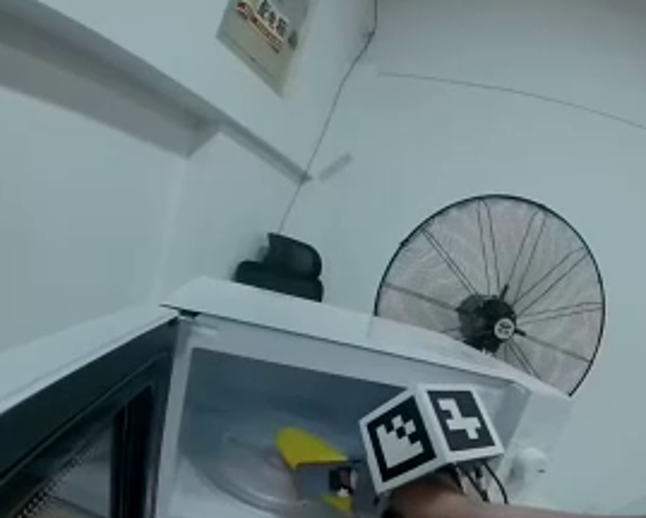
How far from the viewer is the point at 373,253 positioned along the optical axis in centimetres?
175.4

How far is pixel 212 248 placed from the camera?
4.659 feet

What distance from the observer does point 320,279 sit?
1.836 m

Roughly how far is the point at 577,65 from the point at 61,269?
7.433 ft

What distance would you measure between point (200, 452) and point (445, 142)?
1.707 metres

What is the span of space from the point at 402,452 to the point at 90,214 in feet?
3.662

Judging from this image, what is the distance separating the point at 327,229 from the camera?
1854mm

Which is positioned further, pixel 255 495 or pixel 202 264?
pixel 202 264

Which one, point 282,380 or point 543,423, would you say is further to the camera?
point 282,380

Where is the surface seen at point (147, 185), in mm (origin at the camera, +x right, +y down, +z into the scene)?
(-584, -267, 1185)

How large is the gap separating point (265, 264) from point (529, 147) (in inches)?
50.90

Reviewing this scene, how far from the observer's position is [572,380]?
3.253ft

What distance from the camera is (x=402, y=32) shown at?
188.4 centimetres

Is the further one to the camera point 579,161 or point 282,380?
point 579,161

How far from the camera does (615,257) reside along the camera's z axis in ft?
4.466

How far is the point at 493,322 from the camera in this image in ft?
3.645

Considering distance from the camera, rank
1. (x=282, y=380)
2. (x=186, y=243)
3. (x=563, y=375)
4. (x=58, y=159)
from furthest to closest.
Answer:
(x=186, y=243) → (x=563, y=375) → (x=58, y=159) → (x=282, y=380)

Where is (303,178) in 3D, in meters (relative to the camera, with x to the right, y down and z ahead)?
(-0.095, -0.406, 1.868)

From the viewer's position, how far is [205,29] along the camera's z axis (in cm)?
106.1

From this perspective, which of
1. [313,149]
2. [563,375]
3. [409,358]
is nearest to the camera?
[409,358]

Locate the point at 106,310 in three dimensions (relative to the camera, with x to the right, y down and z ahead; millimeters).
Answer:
(-726, 145, 1105)

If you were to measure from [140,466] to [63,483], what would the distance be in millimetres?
104

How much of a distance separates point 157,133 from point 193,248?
0.427m
